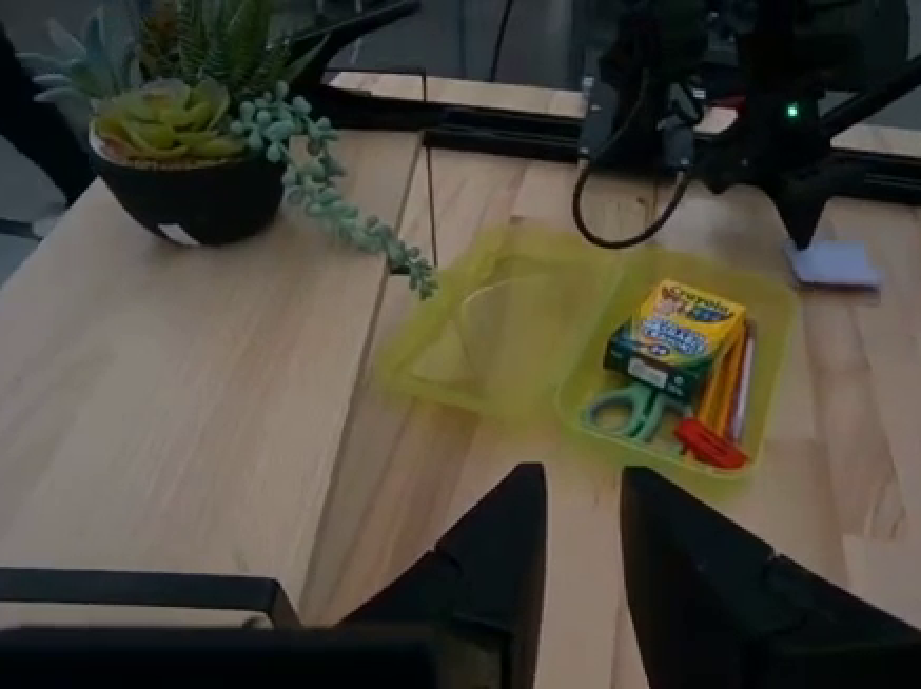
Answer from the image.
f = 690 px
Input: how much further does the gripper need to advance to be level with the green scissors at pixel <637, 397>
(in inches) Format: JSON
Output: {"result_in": 14.7}
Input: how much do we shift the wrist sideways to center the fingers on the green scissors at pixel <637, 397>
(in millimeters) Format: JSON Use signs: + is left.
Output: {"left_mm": -66}
